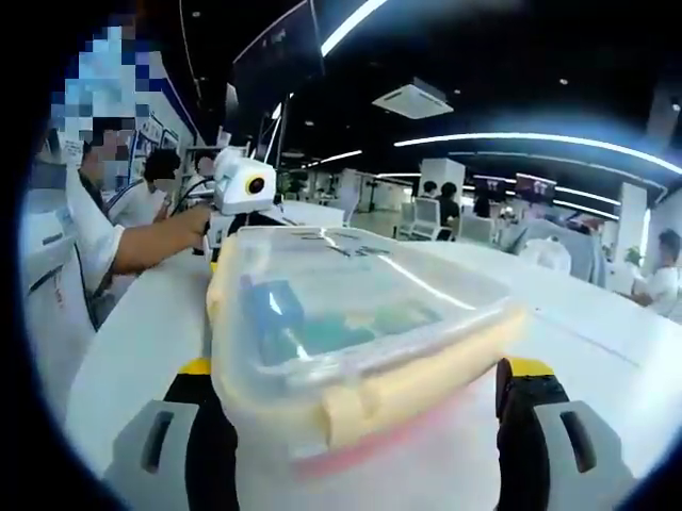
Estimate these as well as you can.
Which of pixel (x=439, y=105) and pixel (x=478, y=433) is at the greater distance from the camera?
My answer is pixel (x=439, y=105).
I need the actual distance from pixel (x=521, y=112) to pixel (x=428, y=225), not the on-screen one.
The distance is about 2.47 metres.
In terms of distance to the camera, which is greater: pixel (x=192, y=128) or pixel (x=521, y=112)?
Pixel (x=192, y=128) sits farther back.
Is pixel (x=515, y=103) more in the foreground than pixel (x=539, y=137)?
Yes
